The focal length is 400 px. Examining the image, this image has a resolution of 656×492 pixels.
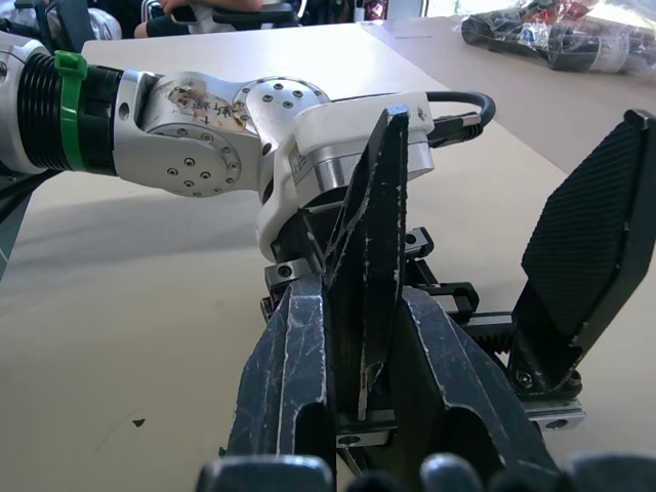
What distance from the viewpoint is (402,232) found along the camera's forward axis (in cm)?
7.5

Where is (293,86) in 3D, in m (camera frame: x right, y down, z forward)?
(-0.020, -0.085, 0.219)

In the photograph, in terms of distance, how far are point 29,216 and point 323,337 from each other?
29.3cm

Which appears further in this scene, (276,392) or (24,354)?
(24,354)

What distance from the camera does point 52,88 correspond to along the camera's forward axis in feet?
0.62

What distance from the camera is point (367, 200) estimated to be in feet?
0.24

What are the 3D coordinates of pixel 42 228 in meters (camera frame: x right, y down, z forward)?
(-0.192, -0.010, 0.265)

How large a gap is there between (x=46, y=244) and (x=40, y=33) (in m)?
1.45

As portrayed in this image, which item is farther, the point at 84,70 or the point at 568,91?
the point at 568,91

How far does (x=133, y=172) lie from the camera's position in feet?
0.70

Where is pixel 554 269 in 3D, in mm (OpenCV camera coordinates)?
(59, 7, 106)

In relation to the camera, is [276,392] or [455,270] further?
[455,270]

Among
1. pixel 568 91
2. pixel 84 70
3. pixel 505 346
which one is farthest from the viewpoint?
pixel 568 91

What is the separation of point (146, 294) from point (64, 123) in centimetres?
9.6

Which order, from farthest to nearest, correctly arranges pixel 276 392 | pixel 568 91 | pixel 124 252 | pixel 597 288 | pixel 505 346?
pixel 568 91 > pixel 124 252 > pixel 505 346 > pixel 597 288 > pixel 276 392

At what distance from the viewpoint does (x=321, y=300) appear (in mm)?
77

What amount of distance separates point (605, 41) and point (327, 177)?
1.722ft

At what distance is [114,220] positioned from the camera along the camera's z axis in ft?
0.89

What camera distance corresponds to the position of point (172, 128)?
7.83 inches

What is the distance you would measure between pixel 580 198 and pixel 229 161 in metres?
0.17

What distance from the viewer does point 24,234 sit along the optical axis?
260mm

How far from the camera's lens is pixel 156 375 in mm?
187
